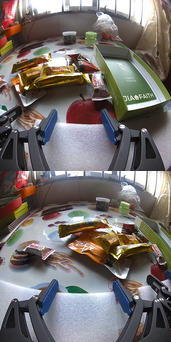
Please determine how far apart the point at column 98, row 94 and the open green box at column 131, row 79 are. [centimetres] A rough figure will do. Answer: 11
Need depth of the green-lidded jar at column 91, row 39 from the camera. [centimetres] A rough figure will do. Answer: 32
Depth of the open green box at column 131, row 79 from the viewer? [centimetres] A rough figure will do. Answer: 19
Give me the range from the camera to the dark jar at column 69, row 37. [centimetres] A rough figure will do. Answer: 34
The dark jar at column 69, row 37 from the green-lidded jar at column 91, row 39, distance? [centimetres] A rough figure will do. Answer: 11
In this picture, how far from the camera is the point at column 133, row 60? [centimetres] A rough figure will do. Answer: 25
is the camera less than 7.1 cm away from the point at column 74, row 119
(Y/N) Answer: N.
Give me the range from the camera to the point at column 16, row 82. [centimetres] A rough figure will do. Answer: 15
